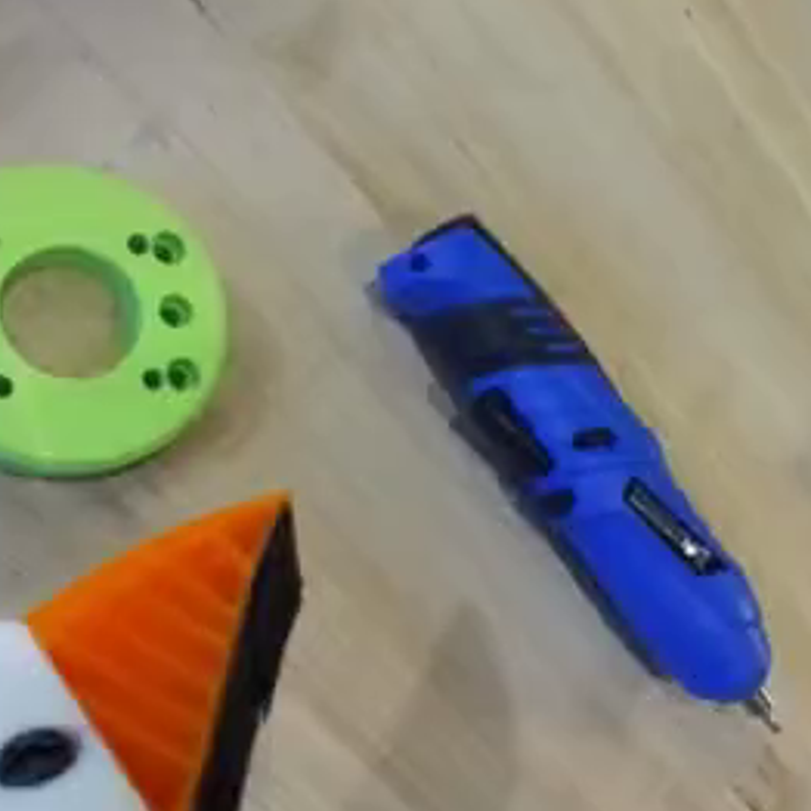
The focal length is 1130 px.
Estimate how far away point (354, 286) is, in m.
0.39
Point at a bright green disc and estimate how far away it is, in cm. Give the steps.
Pixel: (35, 218)
Edges: (55, 168), (55, 475)
Size in pixels = 475 - 168 = 307 px
Physical size ≈ 8.7 cm
Distance from the camera = focal length * physical size / size in pixels = 1130 * 8.7 / 307 = 32.0 cm
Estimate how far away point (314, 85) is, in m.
0.39
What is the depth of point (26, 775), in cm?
11.9
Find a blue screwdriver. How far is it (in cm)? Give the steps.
Pixel: (552, 425)
Edges: (539, 524), (655, 437)
Size in pixels = sqrt((655 - 539)^2 + (524 - 437)^2) = 145 px
Physical size ≈ 5.1 cm
Distance from the camera = focal length * physical size / size in pixels = 1130 * 5.1 / 145 = 39.7 cm
